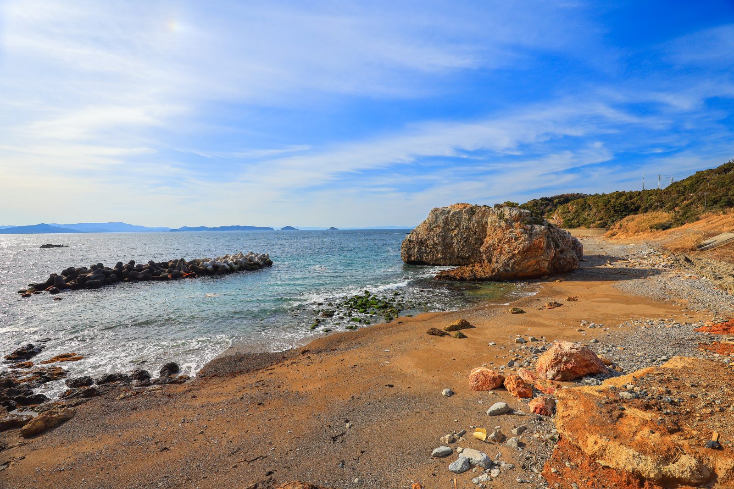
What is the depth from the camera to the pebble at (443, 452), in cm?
456.2
